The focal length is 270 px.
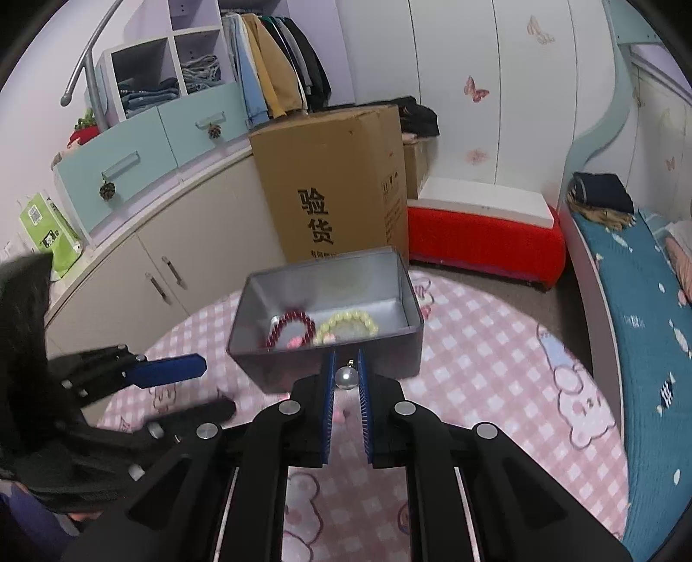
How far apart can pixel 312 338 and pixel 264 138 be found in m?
0.778

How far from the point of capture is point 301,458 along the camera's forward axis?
66 millimetres

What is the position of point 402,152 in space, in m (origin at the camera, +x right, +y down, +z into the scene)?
(0.204, -0.516, 0.899)

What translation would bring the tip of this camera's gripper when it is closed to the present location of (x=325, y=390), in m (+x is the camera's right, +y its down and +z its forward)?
(-0.009, 0.000, -0.038)

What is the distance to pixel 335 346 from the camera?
0.571 feet

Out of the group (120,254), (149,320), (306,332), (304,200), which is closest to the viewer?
(306,332)

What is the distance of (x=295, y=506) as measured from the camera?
0.481 ft

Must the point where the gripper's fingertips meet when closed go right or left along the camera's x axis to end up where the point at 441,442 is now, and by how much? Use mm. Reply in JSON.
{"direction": "right", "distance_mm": 25}

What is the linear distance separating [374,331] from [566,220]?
1.277 metres

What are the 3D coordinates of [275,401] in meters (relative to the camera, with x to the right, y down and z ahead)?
(-0.064, 0.099, 0.217)

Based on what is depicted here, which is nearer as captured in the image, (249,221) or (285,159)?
(285,159)

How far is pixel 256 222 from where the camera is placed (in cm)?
96.1

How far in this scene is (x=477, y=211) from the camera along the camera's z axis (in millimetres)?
1031

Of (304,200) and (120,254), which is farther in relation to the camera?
(304,200)

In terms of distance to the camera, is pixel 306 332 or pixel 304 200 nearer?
pixel 306 332

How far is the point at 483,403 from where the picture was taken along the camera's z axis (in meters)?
0.182

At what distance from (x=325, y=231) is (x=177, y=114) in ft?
2.278

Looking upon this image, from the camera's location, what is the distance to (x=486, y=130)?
1007mm

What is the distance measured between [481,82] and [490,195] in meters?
0.571

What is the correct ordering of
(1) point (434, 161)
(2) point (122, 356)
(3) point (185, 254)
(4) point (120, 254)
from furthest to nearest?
(1) point (434, 161) > (3) point (185, 254) > (4) point (120, 254) > (2) point (122, 356)

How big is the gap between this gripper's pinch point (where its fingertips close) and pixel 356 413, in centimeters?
9.5

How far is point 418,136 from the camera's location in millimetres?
999

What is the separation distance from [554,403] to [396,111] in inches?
38.56

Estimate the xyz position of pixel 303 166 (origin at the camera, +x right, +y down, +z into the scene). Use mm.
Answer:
(-140, -392, 777)

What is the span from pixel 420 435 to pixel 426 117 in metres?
1.222

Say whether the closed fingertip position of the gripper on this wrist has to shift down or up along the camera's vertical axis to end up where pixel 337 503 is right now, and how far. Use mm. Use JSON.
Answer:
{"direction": "down", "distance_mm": 117}

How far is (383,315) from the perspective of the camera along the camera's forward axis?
0.886ft
